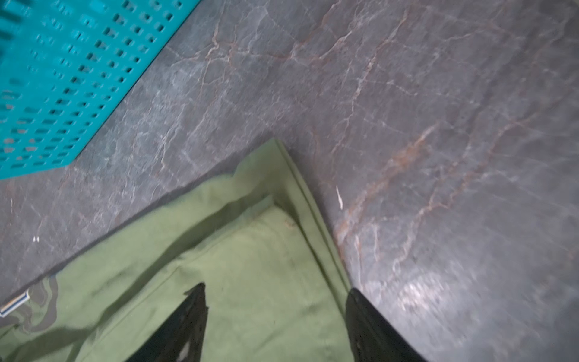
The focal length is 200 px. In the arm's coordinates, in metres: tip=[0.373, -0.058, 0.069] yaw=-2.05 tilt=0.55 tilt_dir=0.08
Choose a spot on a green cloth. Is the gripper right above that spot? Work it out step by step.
Green cloth: at (242, 236)
Where the gripper would land: (299, 254)
Error right in the picture ≈ -0.044 m
Error up in the picture ≈ 0.010 m
Picture right, in the arm's axes = (cos(yaw), sin(yaw)) = (cos(-2.05), sin(-2.05)) = (-0.461, -0.887)
Picture up, in the arm's axes = (-sin(yaw), cos(yaw)) = (0.887, -0.461)
Move = error right × picture right + error up × picture up = -0.044 × (-0.461, -0.887) + 0.010 × (0.887, -0.461) = (0.029, 0.034) m
New position = tip + move = (0.373, -0.058) + (0.029, 0.034) = (0.402, -0.024) m
Distance to move = √(0.029² + 0.034²) = 0.045 m
Lined up (within 0.02 m)? 0.045 ≥ 0.02, so no
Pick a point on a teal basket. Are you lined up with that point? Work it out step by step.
Teal basket: at (79, 49)
Where the gripper would land: (299, 254)
Error right in the picture ≈ -0.132 m
Error up in the picture ≈ 0.131 m
Picture right, in the arm's axes = (cos(yaw), sin(yaw)) = (cos(-2.05), sin(-2.05)) = (-0.461, -0.887)
Picture up, in the arm's axes = (-sin(yaw), cos(yaw)) = (0.887, -0.461)
Move = error right × picture right + error up × picture up = -0.132 × (-0.461, -0.887) + 0.131 × (0.887, -0.461) = (0.177, 0.057) m
New position = tip + move = (0.373, -0.058) + (0.177, 0.057) = (0.550, -0.001) m
Distance to move = √(0.177² + 0.057²) = 0.186 m
Lined up (within 0.02 m)? 0.186 ≥ 0.02, so no
